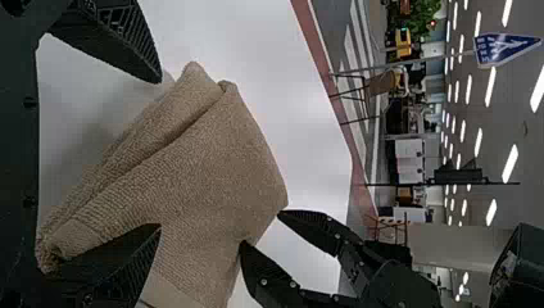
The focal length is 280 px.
From the surface at column 425, row 13 to the surface at column 490, row 113 it is 3.68m.
The z-distance from the camera to the surface at column 516, row 176 is 5.01m.
In this image, the depth of the surface at column 417, row 247 is roughly 5.53m.
The 3D distance between the surface at column 516, row 176 and the surface at column 358, row 182 comes to 2.98m.
Measured from the camera, the surface at column 309, row 34 is 2.95m away.
